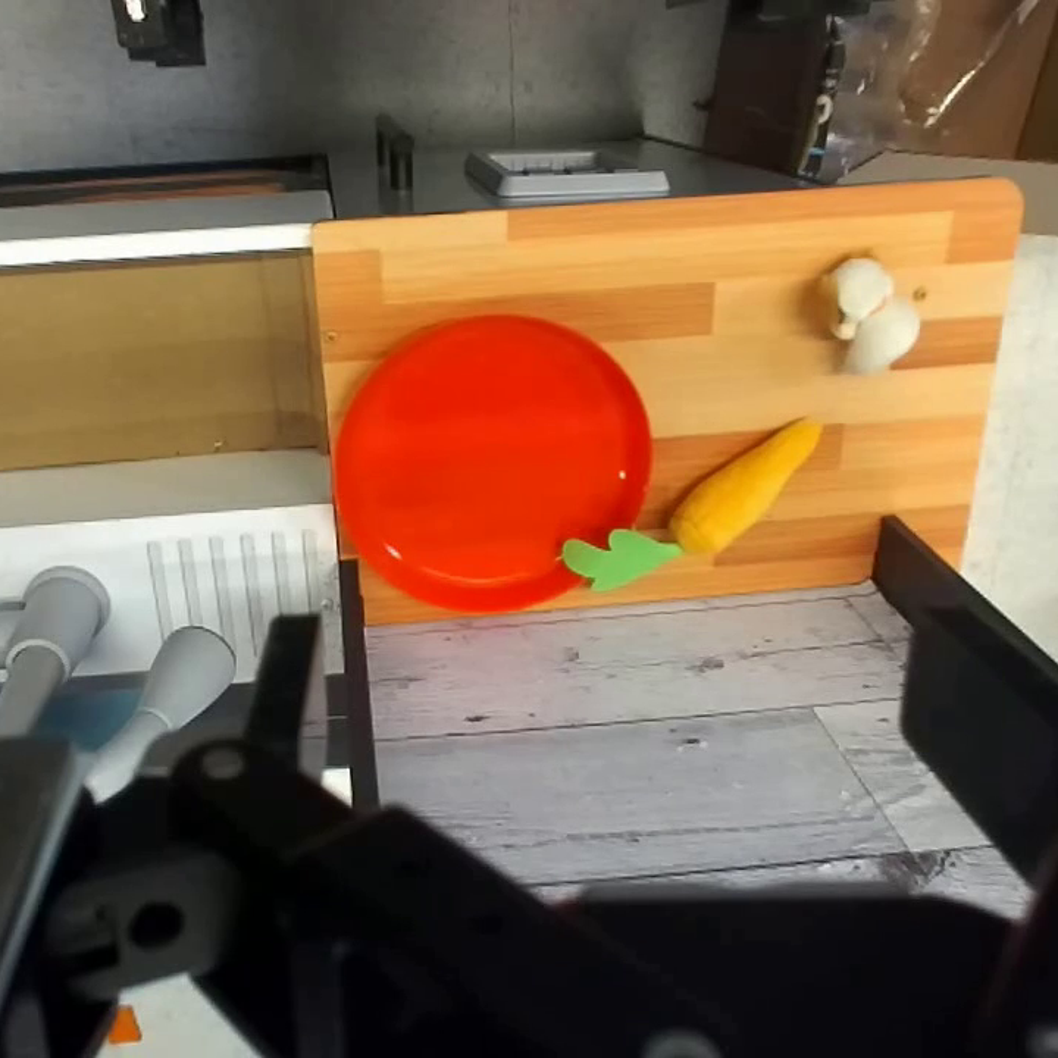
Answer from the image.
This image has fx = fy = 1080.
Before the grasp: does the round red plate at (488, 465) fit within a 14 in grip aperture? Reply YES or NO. YES.
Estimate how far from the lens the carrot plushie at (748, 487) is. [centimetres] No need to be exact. Around 64 cm.
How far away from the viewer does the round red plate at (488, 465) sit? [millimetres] Around 637 mm.
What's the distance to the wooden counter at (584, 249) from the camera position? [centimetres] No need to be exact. Around 59 cm.
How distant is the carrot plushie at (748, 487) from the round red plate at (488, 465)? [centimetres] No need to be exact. Around 16 cm.
